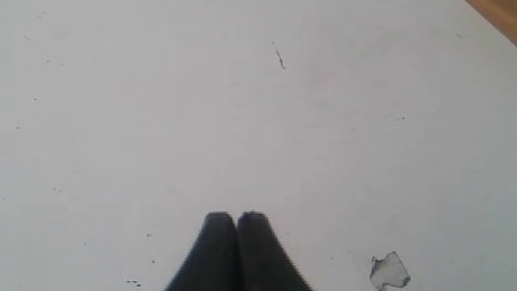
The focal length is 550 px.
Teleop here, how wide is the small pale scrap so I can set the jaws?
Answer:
1.9 centimetres
